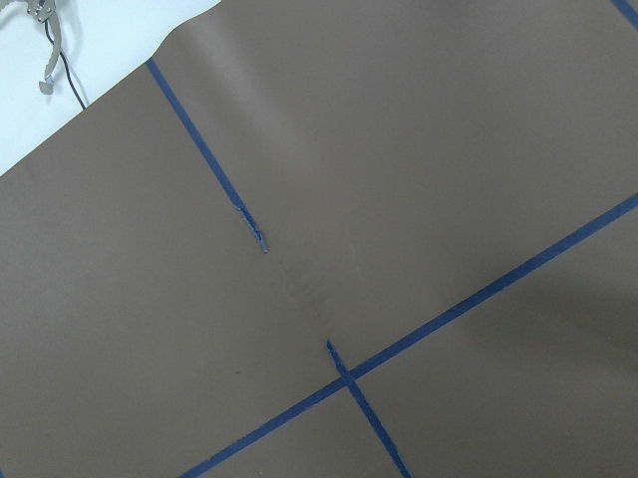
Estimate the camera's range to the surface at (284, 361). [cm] 46.9 cm
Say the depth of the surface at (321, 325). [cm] 46.3 cm
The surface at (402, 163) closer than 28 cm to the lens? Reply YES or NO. NO
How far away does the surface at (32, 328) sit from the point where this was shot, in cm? 53.9 cm
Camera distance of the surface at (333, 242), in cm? 46.6 cm
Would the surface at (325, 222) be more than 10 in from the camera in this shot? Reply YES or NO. YES
